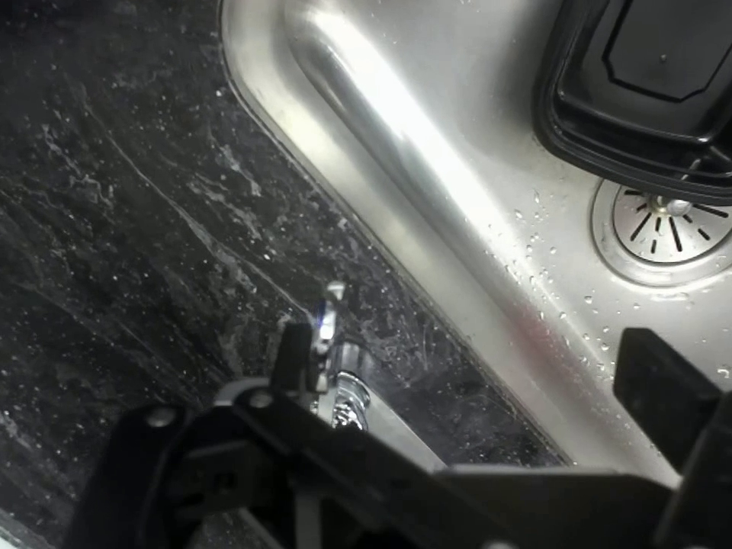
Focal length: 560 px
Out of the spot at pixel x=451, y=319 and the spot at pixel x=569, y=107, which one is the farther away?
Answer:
the spot at pixel x=569, y=107
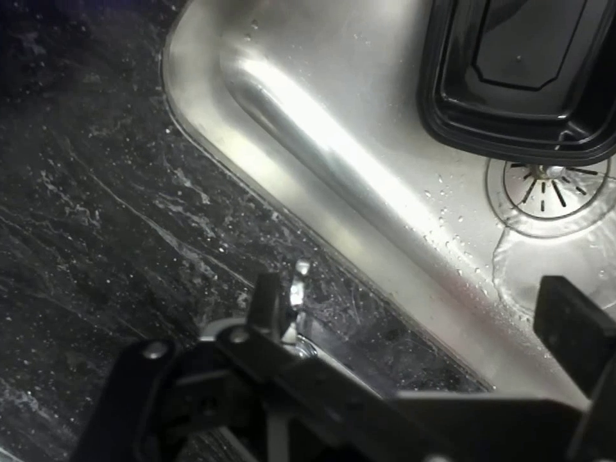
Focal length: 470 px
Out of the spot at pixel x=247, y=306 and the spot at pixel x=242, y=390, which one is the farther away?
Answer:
the spot at pixel x=247, y=306
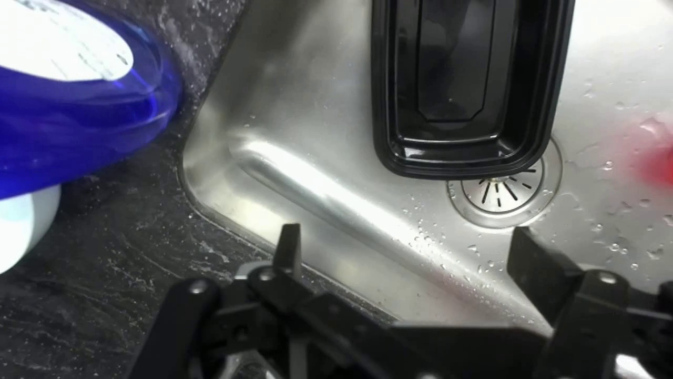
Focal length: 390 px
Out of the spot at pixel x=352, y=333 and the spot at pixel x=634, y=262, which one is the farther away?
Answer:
the spot at pixel x=634, y=262
